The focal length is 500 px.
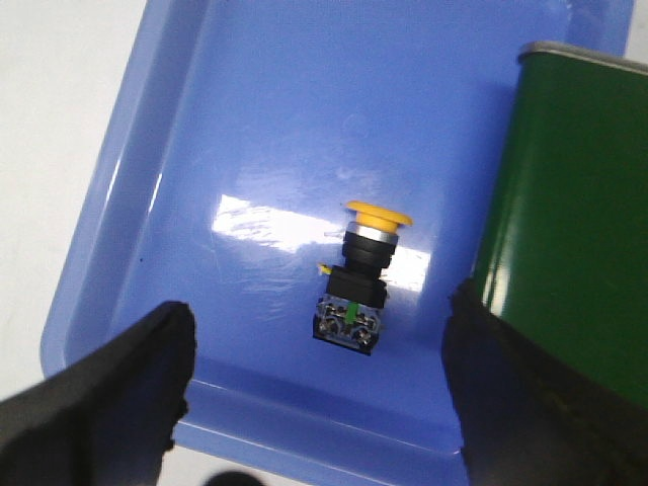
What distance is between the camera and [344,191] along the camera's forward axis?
0.297m

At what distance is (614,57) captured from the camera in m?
0.234

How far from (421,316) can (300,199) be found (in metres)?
0.099

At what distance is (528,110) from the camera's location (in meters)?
0.234

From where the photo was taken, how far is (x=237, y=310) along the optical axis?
29.2cm

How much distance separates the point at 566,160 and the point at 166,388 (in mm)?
201

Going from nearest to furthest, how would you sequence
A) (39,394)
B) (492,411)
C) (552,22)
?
(39,394)
(492,411)
(552,22)

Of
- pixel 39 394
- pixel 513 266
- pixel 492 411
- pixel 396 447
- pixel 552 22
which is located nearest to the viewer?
pixel 39 394

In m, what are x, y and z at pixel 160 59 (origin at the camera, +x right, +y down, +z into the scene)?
(-0.093, -0.091, 0.282)

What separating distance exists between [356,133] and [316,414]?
0.547ft

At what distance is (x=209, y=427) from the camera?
0.261 meters

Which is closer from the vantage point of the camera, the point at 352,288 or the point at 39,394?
the point at 39,394

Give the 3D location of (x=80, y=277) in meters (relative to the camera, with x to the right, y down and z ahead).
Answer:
(-0.130, 0.031, 0.266)

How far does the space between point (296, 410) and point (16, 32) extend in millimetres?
290

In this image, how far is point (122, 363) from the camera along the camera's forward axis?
84 millimetres

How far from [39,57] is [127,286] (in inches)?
6.09

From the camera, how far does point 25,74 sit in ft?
1.023

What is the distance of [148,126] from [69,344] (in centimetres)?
12.6

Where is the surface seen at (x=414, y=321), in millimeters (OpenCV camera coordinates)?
(52, 59, 289)

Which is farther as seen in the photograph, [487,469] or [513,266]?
[513,266]

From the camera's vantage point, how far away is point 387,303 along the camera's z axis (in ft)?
0.953

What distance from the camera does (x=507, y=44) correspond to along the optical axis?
11.92 inches

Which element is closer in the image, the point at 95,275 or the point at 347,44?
the point at 95,275
